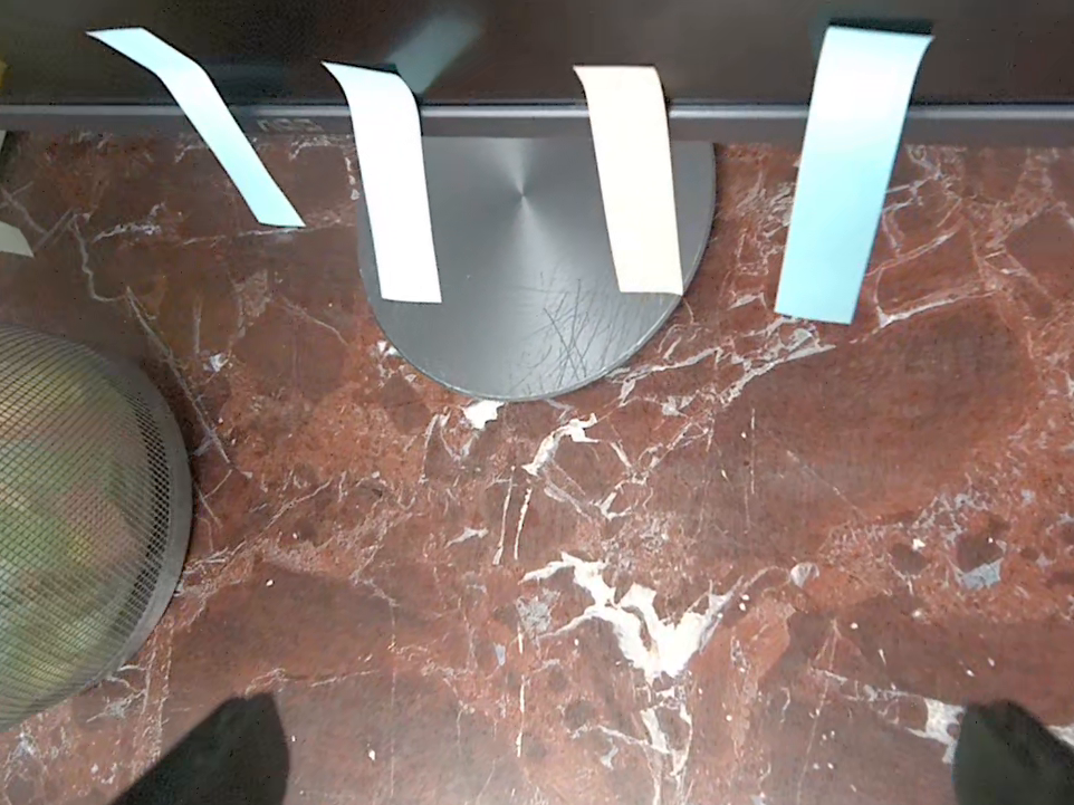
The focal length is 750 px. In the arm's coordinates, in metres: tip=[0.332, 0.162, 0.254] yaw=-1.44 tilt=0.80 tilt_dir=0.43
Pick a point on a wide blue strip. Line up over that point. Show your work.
Wide blue strip: pixel (849, 170)
Where the gripper would land: (789, 596)
Gap right in the picture ~ 0.035 m
Gap up in the picture ~ 0.095 m
Picture right, in the arm's axes = (cos(yaw), sin(yaw)) = (cos(-1.44), sin(-1.44)) = (0.130, -0.991)
Picture up, in the arm's axes = (-sin(yaw), cos(yaw)) = (0.991, 0.130)
Move = gap right * picture right + gap up * picture up = 0.035 * (0.130, -0.991) + 0.095 * (0.991, 0.130) = (0.099, -0.022) m
New position = tip + move = (0.332, 0.162) + (0.099, -0.022) = (0.431, 0.140) m
Distance to move = sqrt(0.099**2 + (-0.022)**2) = 0.101 m
Lined up before moving (within 0.02 m)? 0.101 >= 0.02, so no
